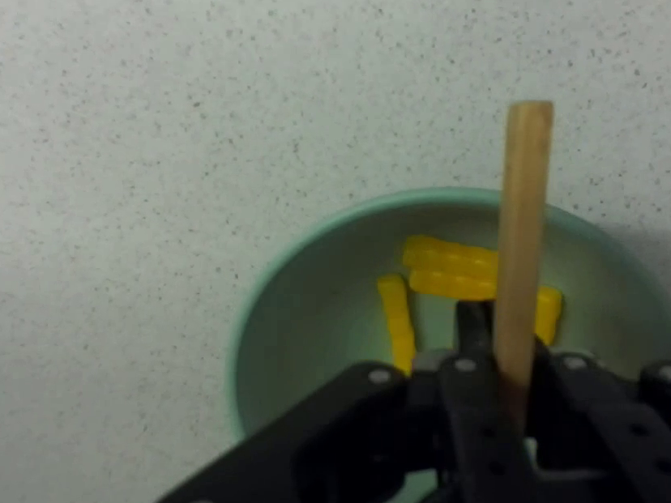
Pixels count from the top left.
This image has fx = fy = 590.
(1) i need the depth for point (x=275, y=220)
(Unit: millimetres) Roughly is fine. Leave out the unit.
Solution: 287
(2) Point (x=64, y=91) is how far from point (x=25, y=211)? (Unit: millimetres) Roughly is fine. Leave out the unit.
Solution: 70
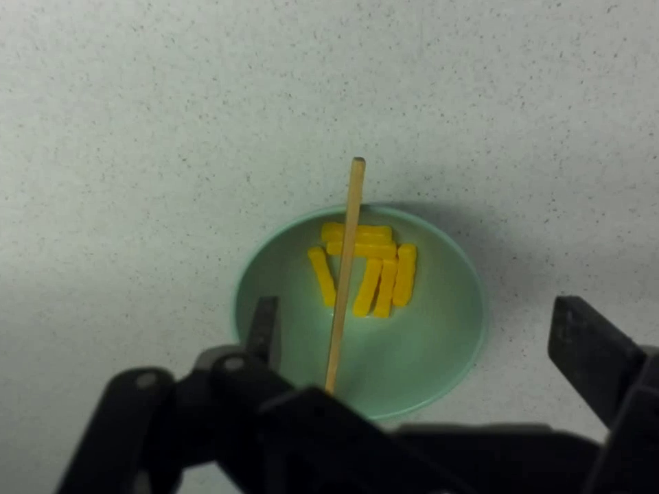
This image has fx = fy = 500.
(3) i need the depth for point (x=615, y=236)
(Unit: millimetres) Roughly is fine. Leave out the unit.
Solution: 379
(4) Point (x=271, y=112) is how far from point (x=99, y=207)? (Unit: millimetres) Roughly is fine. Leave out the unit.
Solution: 158
